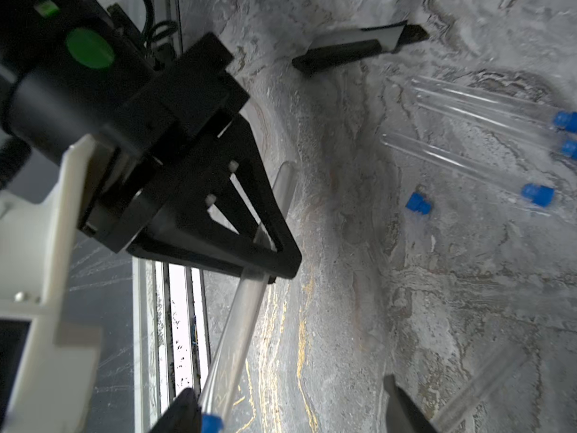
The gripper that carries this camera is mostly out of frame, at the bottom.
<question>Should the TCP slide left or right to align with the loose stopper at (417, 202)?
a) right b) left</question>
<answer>a) right</answer>
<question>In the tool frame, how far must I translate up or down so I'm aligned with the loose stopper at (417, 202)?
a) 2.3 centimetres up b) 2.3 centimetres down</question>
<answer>b) 2.3 centimetres down</answer>
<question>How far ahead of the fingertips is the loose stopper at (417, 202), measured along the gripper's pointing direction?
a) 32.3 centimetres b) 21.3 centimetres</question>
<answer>b) 21.3 centimetres</answer>
